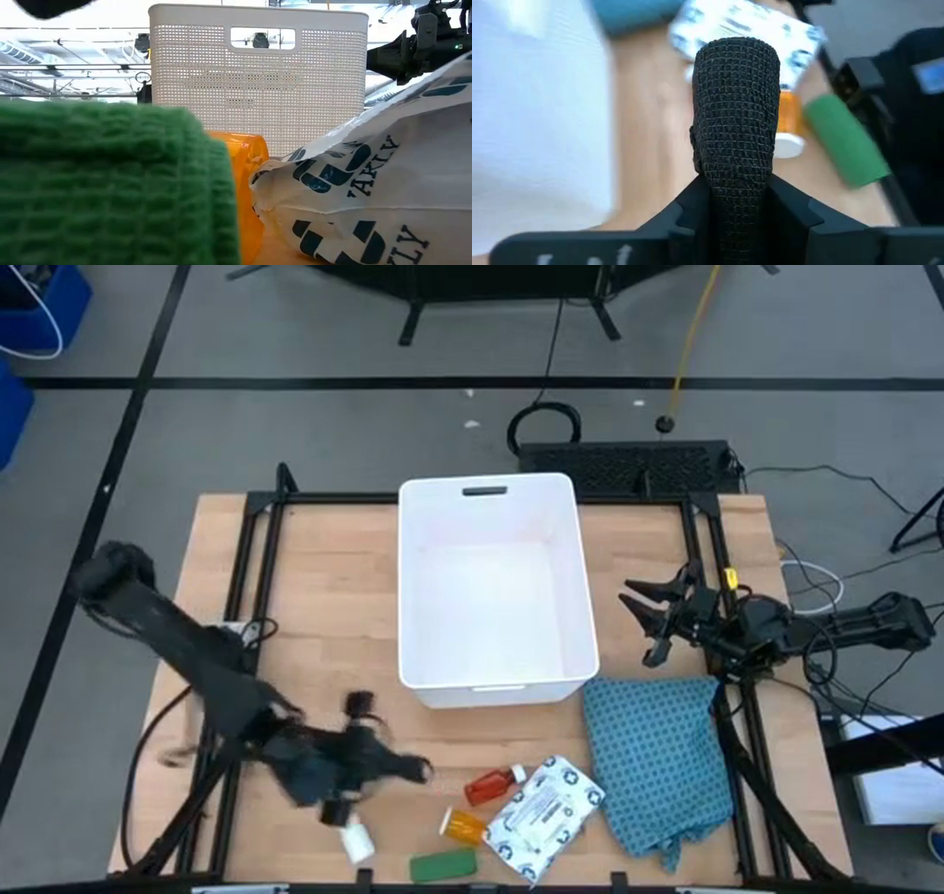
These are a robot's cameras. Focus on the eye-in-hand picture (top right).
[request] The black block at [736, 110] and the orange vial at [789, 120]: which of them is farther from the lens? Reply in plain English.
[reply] Between the black block at [736, 110] and the orange vial at [789, 120], the one lying at greater depth is the orange vial.
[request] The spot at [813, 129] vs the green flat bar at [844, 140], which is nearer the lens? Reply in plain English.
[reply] Of the green flat bar at [844, 140] and the spot at [813, 129], the one nearer the lens is the green flat bar at [844, 140].
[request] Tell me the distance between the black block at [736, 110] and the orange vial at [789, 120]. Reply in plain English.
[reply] The vector from the black block at [736, 110] to the orange vial at [789, 120] has a length of 8.3 inches.
